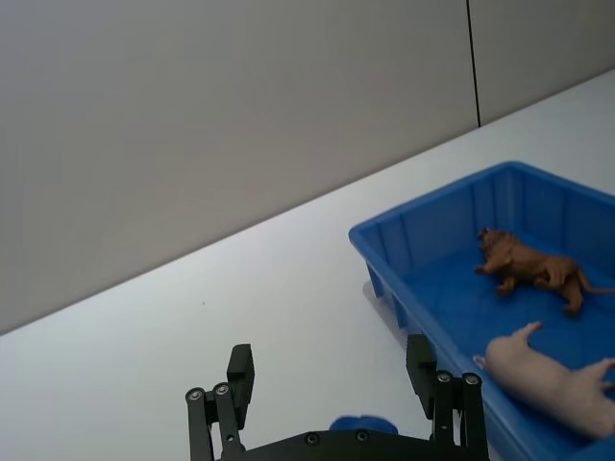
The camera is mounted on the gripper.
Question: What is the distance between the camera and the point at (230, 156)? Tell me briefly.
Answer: Relative to the camera, the point at (230, 156) sits at a depth of 0.525 meters.

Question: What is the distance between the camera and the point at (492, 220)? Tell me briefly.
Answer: Relative to the camera, the point at (492, 220) sits at a depth of 0.367 meters.

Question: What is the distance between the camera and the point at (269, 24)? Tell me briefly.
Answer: Relative to the camera, the point at (269, 24) sits at a depth of 0.476 meters.

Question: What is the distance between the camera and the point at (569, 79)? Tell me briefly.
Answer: Relative to the camera, the point at (569, 79) sits at a depth of 0.643 meters.

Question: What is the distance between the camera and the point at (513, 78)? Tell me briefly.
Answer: Relative to the camera, the point at (513, 78) sits at a depth of 0.612 meters.

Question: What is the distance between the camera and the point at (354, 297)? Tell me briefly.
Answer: Relative to the camera, the point at (354, 297) sits at a depth of 0.371 meters.

